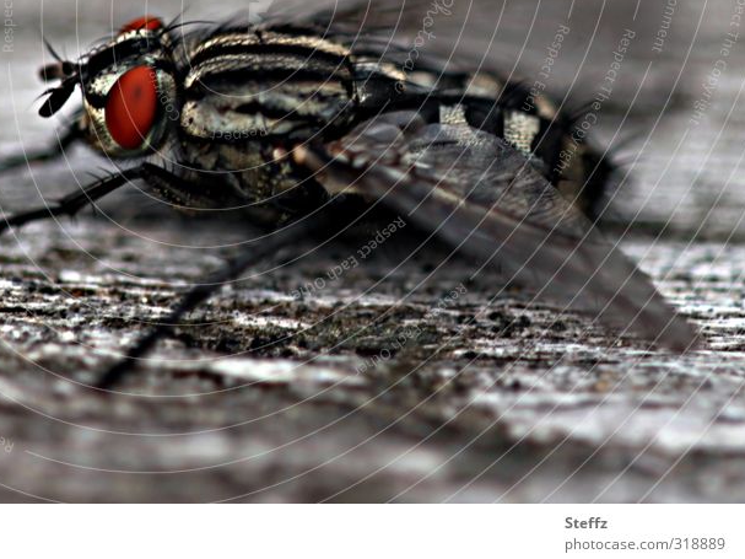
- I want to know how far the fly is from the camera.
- roughly 0.027 metres
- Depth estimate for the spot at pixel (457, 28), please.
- roughly 0.032 metres
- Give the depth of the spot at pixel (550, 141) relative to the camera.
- roughly 0.029 metres
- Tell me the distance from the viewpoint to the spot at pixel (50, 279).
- roughly 0.025 metres
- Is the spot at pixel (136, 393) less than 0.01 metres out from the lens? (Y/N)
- N
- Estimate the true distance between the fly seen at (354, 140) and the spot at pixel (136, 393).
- roughly 0.007 metres
